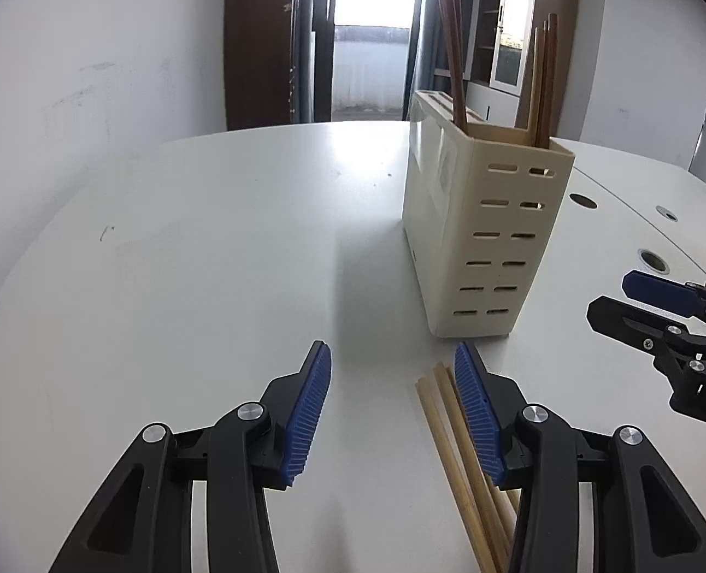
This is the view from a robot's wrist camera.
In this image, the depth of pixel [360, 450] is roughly 19 centimeters.
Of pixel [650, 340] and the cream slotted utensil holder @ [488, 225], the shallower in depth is pixel [650, 340].
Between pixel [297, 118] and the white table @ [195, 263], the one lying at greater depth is pixel [297, 118].
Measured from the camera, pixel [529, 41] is 144 centimeters away.
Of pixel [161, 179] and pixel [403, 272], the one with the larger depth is pixel [161, 179].
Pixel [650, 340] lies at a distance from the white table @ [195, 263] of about 38 centimeters.
